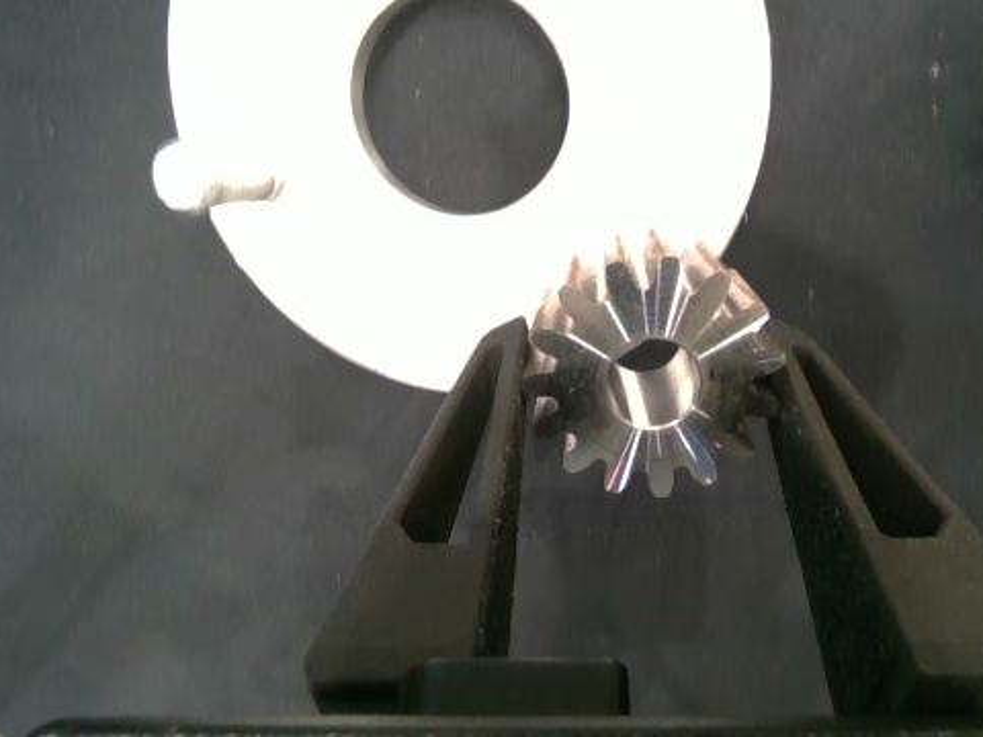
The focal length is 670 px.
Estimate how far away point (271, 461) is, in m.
0.19
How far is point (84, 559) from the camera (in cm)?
21.2
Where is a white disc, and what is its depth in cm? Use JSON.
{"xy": [396, 277], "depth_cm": 16.8}
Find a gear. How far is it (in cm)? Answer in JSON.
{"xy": [619, 381], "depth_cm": 11.4}
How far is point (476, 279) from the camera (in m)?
0.17
